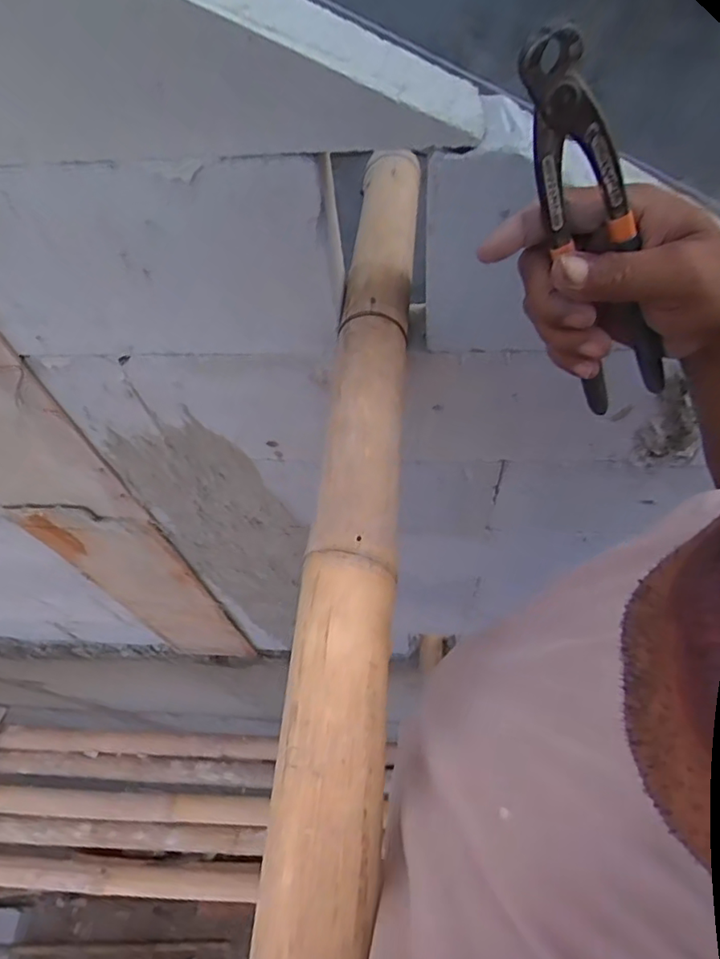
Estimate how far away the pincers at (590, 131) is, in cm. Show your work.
Opposite edges: (561, 26), (648, 392)
Actual size: about 21.0 cm
Size in pixels = sqrt((648 - 561)^2 + (392 - 26)^2) = 376 px
Focal length: about 560 px
Distance = focal length * actual size / size in pixels = 560 * 21.0 / 376 = 31.3 cm
